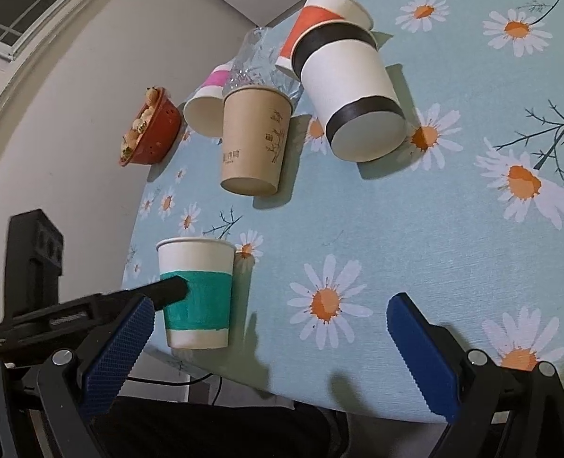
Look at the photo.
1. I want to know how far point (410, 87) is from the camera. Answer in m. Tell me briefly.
Point (410, 87) appears at a camera distance of 0.19 metres.
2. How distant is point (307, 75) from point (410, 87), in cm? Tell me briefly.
Point (307, 75) lies at a distance from point (410, 87) of about 8 centimetres.
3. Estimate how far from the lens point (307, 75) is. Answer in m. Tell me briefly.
Relative to the camera, point (307, 75) sits at a depth of 0.19 metres.
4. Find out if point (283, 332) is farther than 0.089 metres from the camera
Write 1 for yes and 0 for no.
1
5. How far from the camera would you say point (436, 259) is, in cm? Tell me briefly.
Point (436, 259) has a depth from the camera of 15 centimetres.
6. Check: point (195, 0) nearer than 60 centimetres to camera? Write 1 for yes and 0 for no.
0
